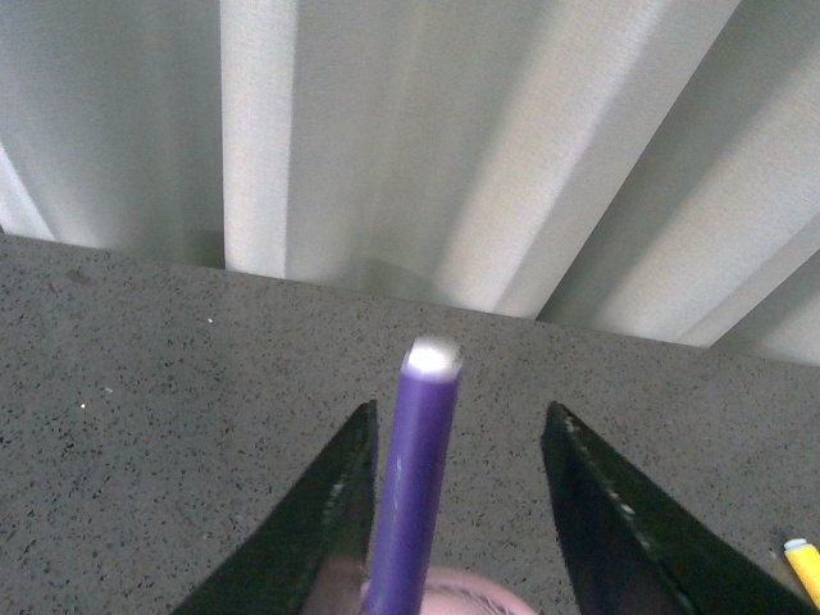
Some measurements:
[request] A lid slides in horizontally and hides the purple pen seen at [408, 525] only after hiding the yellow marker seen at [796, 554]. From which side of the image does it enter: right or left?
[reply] Right.
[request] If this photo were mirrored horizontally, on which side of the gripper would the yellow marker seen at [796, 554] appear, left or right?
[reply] Left.
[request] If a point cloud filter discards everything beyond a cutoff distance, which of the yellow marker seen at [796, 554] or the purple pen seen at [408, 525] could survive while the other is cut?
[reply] The purple pen.
